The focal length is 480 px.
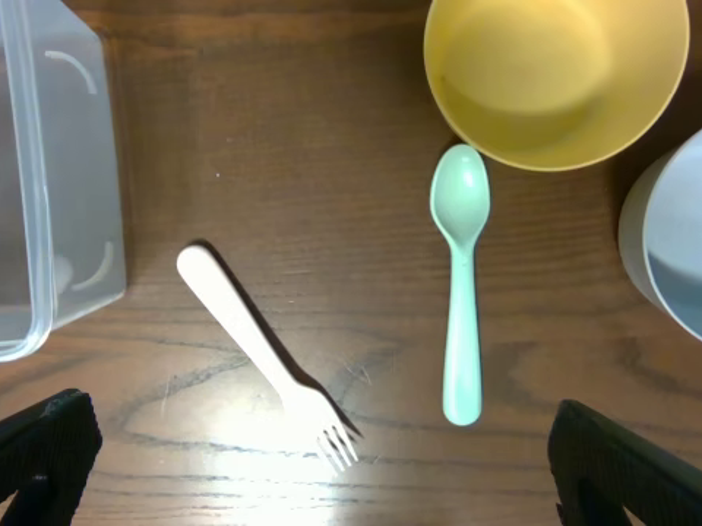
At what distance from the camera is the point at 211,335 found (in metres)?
0.284

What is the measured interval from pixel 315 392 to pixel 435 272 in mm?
101

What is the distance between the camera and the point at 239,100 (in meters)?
0.274

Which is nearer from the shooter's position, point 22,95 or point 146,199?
point 22,95

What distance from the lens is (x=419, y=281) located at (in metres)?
0.282

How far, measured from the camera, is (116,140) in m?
0.275

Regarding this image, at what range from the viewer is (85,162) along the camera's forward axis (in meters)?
0.242

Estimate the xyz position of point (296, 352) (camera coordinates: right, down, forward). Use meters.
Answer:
(-0.033, 0.054, 0.286)

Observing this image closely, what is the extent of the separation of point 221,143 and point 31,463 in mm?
230

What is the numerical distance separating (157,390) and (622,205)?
29.6 centimetres

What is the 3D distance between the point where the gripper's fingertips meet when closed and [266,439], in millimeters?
213

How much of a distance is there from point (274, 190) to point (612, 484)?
231 millimetres

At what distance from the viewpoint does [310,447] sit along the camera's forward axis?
290mm

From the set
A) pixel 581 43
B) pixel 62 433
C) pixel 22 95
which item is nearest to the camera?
pixel 62 433

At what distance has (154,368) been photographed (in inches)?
11.26

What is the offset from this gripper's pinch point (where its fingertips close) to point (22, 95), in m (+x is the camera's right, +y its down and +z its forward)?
(-0.126, -0.103, 0.087)

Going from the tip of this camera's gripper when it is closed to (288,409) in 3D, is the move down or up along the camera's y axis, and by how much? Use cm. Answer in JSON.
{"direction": "down", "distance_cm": 5.4}

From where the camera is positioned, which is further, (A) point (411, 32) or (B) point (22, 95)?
(A) point (411, 32)

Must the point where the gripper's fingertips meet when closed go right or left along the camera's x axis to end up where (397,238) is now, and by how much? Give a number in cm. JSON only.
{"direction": "right", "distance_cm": 3.4}

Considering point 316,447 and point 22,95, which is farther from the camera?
point 316,447

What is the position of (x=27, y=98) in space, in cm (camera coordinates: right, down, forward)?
(-13.2, -6.7, 18.3)

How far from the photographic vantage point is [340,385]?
0.942 ft

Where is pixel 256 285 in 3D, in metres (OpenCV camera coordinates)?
(-0.057, 0.014, 0.282)

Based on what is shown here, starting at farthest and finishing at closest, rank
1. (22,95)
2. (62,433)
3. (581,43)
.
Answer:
(581,43) → (22,95) → (62,433)

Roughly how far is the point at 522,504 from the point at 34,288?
0.950 feet

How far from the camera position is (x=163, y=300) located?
28.3 cm

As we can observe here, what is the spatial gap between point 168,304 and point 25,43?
154mm
